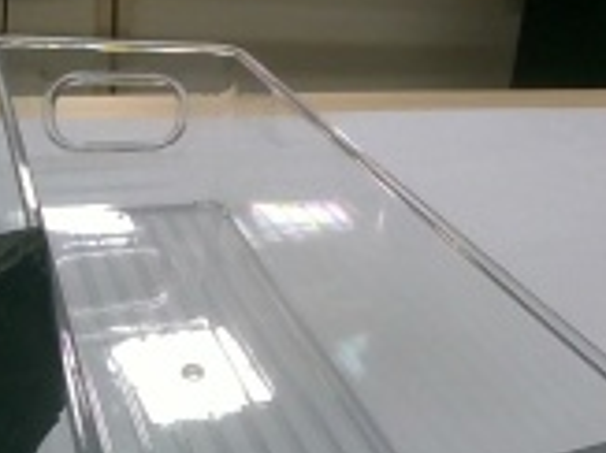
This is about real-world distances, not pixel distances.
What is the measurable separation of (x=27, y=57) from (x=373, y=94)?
35.5cm

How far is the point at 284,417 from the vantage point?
246 mm

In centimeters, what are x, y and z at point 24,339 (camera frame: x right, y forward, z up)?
(-2.8, 8.5, -1.2)

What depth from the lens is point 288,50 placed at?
5.639ft

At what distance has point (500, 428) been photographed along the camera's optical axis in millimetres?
185

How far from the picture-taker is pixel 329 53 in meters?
1.760

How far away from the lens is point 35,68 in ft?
1.032

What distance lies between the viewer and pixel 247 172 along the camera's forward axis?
0.329 meters

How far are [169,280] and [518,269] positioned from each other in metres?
0.153

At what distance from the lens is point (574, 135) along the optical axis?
53.0 cm

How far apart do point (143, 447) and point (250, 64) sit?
0.152m

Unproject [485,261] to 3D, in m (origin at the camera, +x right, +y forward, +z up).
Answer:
(0.043, 0.186, -0.008)

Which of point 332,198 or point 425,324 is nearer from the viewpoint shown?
point 425,324

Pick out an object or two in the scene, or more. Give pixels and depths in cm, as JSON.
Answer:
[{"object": "tray", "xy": [314, 336], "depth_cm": 28.2}]

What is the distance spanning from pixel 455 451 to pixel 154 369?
0.104 m

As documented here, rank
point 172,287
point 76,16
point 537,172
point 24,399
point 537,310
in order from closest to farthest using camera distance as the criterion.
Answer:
point 24,399 → point 537,310 → point 172,287 → point 537,172 → point 76,16

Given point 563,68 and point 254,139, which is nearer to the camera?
point 254,139

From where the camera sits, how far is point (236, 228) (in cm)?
34.5
